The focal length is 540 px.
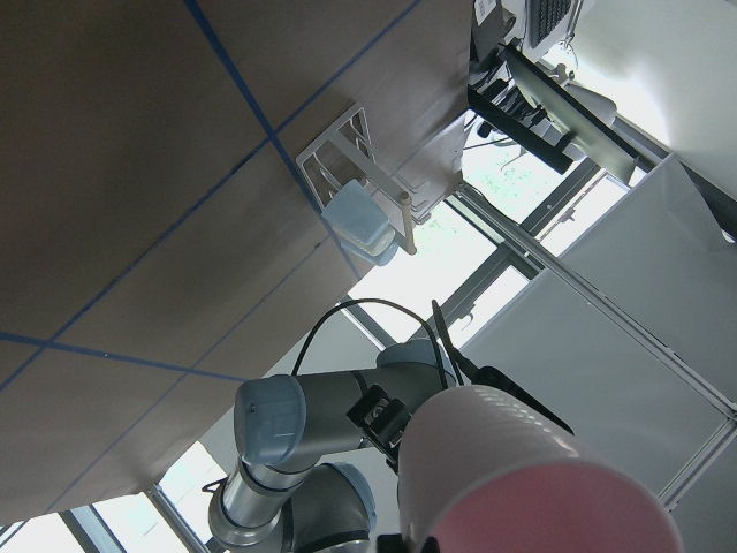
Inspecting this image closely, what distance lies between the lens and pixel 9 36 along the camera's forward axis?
0.394 metres

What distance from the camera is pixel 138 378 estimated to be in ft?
3.024

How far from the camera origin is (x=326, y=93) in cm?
74.2

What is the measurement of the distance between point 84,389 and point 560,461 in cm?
83.8

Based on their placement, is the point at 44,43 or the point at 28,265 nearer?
the point at 44,43

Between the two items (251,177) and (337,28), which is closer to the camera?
(337,28)

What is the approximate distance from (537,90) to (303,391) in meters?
0.810

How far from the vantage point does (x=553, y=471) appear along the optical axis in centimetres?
18.2

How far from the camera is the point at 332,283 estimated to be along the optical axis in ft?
4.328

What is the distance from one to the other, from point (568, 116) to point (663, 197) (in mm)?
2028

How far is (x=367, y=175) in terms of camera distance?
777 mm

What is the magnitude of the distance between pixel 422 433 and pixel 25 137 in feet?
1.485

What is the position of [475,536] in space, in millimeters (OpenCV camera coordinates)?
(39, 95, 198)

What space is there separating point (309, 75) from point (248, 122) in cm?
10.2

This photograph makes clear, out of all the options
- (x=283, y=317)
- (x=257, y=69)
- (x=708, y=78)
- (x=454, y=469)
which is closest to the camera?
(x=454, y=469)

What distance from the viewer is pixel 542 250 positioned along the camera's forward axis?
1.403 meters

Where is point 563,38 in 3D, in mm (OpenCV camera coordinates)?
(589, -730, 1620)

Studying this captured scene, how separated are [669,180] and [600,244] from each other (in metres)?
0.489

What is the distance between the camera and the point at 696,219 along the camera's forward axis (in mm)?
2692

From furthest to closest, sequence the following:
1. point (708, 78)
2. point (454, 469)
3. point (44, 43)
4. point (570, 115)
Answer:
1. point (708, 78)
2. point (570, 115)
3. point (44, 43)
4. point (454, 469)

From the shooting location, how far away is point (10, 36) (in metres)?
0.395

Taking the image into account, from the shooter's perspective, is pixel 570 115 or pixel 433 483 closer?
pixel 433 483

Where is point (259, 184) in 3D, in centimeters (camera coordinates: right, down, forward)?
(-15.9, -13.8, 77.9)
